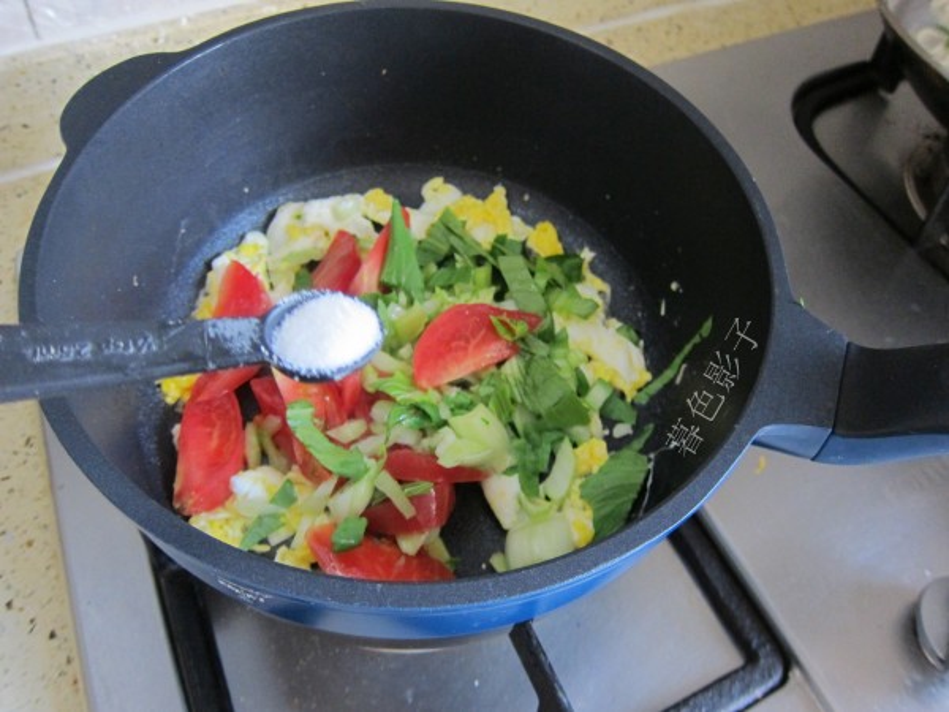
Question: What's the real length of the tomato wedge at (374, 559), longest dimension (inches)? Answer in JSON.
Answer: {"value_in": 2.2}

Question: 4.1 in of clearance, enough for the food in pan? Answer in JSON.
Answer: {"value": false}

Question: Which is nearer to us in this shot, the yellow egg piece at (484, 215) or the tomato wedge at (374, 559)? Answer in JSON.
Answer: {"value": "tomato wedge"}

